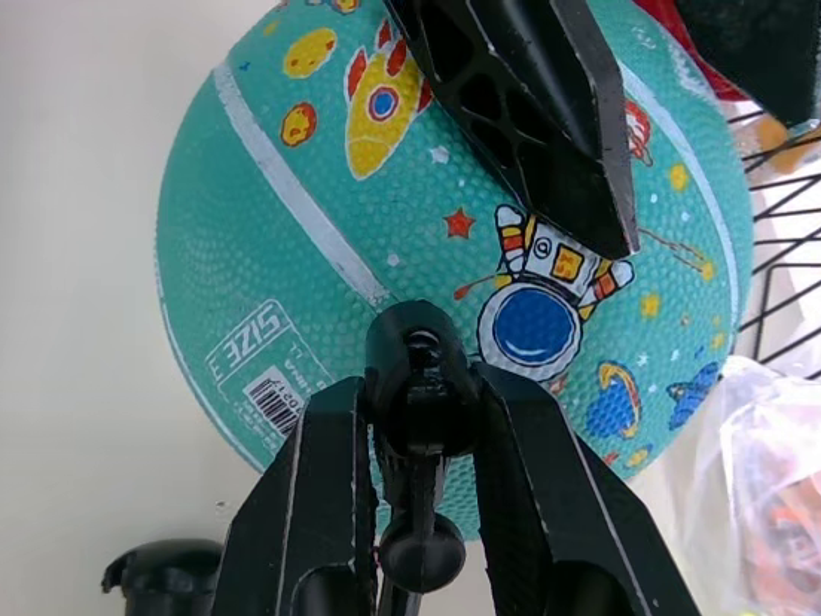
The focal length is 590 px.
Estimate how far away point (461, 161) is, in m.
0.105
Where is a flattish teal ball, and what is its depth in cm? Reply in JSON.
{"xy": [326, 200], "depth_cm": 11.2}
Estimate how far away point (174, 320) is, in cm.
14.2
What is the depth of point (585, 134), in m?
0.092
